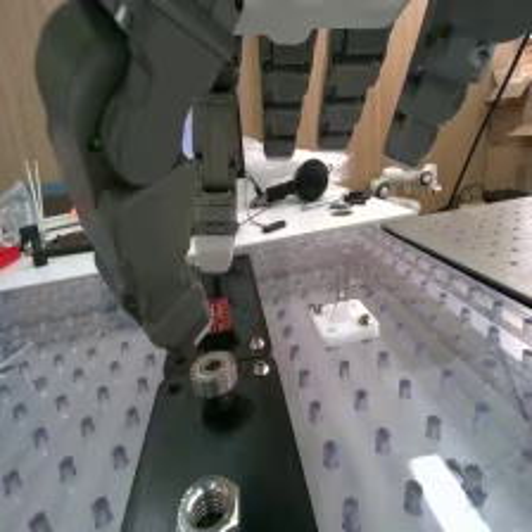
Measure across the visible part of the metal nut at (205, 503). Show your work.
Physical size: about 1.8 cm
Opposite edges: (179, 503), (238, 503)
Size in pixels = 238 - 179 = 59 px
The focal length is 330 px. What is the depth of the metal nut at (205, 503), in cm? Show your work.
Depth = focal length * physical size / size in pixels = 330 * 1.8 / 59 = 10.1 cm
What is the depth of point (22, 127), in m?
2.385
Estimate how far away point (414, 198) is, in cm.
284.6
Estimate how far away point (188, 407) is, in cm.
16.7
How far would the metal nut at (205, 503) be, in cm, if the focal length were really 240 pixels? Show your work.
Depth = focal length * physical size / size in pixels = 240 * 1.8 / 59 = 7.3 cm
